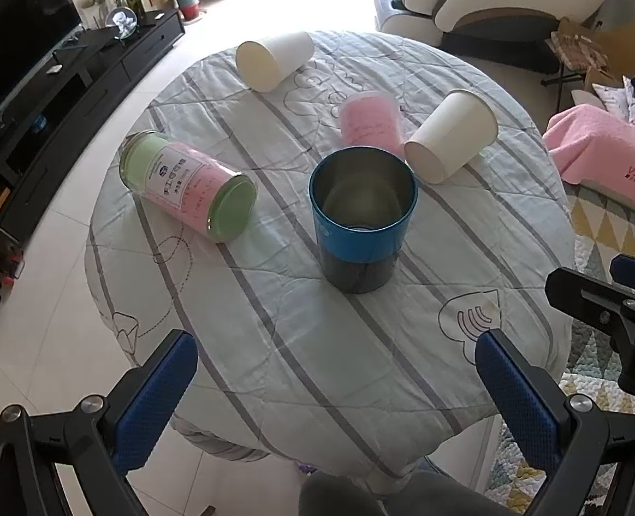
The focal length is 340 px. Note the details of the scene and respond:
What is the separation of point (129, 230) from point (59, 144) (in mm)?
1372

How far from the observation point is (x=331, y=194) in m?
0.22

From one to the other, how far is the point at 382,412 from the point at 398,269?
121 mm

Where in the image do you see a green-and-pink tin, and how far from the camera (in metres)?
(186, 184), 0.256 metres

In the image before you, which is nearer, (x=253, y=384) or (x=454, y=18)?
(x=253, y=384)

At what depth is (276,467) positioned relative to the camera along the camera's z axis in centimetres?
81.1

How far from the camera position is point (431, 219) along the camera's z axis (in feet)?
0.99

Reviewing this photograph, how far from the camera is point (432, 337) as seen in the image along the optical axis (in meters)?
0.26

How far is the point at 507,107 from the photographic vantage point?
0.36 meters

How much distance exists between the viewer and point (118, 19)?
3.987 feet

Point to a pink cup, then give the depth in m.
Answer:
[372,124], 0.286 m

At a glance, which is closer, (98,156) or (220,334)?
(220,334)

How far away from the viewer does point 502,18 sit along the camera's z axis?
117.8 cm

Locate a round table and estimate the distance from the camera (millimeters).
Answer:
[342,356], 256 millimeters

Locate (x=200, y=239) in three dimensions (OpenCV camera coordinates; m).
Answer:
(-0.110, -0.016, 0.304)

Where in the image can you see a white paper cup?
[451,135]

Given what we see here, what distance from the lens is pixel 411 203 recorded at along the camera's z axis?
0.19m

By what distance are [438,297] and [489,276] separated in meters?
0.06

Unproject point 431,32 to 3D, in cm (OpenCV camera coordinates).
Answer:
(58.7, -117.7, 140.1)

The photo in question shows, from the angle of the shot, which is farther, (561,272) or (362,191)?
(362,191)

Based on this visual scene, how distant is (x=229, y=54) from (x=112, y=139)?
50.11 inches

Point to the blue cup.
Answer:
(362, 225)
